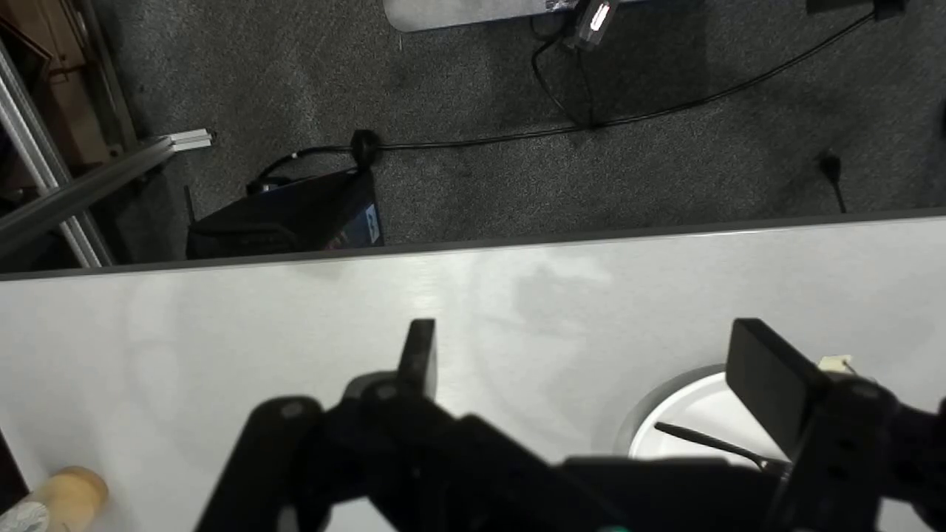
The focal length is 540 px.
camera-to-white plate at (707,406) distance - 0.53 meters
